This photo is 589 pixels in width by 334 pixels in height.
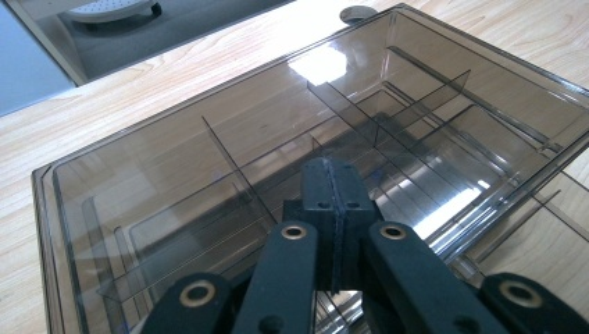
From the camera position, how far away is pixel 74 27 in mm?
1492

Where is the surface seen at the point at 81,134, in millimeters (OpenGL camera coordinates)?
(-206, 31, -289)

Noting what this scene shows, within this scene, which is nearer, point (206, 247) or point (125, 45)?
point (206, 247)

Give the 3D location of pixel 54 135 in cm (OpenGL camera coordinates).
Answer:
(-23.3, 3.0, -29.1)

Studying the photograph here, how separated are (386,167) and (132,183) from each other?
0.587ft

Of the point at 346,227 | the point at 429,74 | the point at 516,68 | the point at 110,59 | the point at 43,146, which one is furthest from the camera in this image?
the point at 110,59

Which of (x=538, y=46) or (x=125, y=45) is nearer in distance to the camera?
(x=538, y=46)

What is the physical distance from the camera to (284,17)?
15.19 inches

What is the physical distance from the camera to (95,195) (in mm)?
152

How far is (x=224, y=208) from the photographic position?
0.735 ft

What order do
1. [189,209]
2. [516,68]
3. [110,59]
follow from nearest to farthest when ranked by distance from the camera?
[516,68] → [189,209] → [110,59]

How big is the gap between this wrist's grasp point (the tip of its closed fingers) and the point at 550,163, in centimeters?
9.1

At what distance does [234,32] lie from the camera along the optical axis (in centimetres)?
37.2

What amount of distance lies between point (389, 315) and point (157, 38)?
1.60 metres

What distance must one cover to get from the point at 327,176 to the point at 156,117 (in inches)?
3.83

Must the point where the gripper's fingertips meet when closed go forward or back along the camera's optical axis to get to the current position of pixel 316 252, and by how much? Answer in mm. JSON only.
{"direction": "back", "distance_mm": 46}

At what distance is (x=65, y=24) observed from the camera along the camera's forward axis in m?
1.51

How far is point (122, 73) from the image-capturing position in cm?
33.9

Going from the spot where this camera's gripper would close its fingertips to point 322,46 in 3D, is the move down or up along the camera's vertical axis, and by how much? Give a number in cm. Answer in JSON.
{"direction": "up", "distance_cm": 7.8}

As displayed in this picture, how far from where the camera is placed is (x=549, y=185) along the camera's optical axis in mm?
226

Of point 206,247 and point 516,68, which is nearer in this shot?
point 516,68

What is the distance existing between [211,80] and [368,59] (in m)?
0.18

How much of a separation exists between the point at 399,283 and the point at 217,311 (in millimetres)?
34

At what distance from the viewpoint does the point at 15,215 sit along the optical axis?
0.24 meters

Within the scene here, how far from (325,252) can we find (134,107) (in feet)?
0.96

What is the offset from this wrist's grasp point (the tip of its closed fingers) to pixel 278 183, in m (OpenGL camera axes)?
(-0.022, -0.006, -0.122)

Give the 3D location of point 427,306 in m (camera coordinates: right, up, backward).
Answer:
(0.023, -0.024, -0.050)
